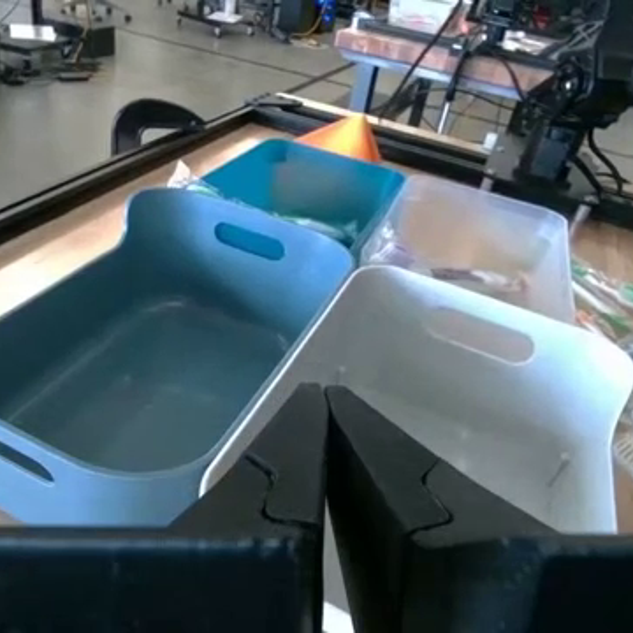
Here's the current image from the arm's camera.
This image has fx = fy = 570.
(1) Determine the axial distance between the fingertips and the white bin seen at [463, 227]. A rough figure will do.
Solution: 15 inches
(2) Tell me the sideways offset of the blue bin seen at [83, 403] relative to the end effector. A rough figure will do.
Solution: 4 inches left
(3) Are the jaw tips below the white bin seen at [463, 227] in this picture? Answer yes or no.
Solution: yes
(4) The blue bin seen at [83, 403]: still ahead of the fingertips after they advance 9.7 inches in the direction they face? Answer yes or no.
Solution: no
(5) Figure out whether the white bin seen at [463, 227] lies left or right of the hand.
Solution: right
